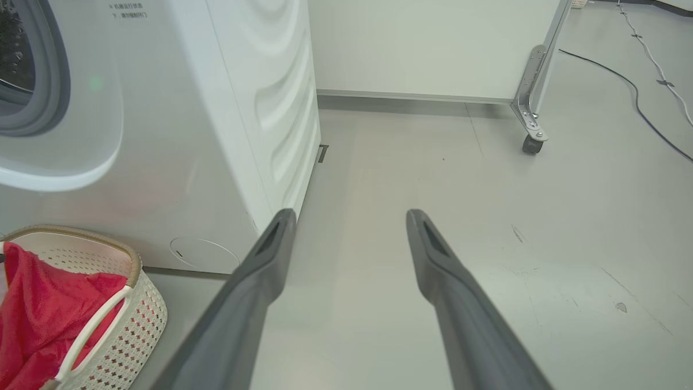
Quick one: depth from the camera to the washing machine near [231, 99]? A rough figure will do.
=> Close to 0.28m.
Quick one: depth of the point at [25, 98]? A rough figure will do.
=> Close to 0.28m.
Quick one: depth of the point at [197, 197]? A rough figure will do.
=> Close to 0.33m.
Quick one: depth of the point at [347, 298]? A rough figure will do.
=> Close to 0.48m.
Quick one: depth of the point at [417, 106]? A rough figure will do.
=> Close to 0.93m.
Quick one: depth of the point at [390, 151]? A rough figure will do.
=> Close to 0.77m.
